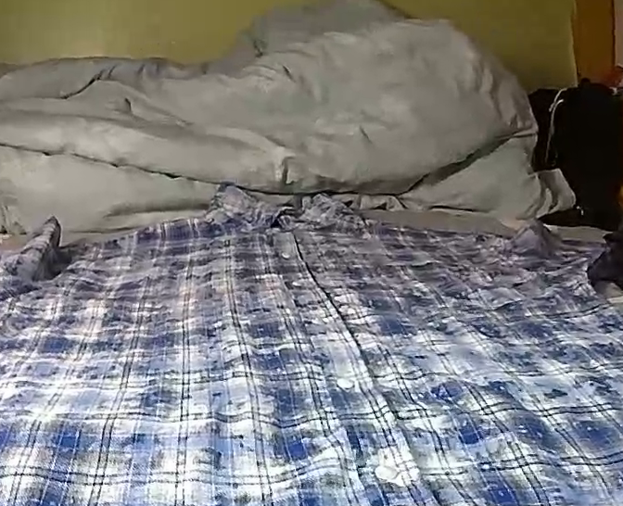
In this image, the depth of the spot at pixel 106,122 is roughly 78 cm.
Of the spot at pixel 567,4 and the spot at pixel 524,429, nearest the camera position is the spot at pixel 524,429.
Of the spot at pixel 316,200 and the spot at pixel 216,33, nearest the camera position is the spot at pixel 316,200.
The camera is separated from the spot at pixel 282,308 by 49 cm.
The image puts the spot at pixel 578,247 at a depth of 69 cm.
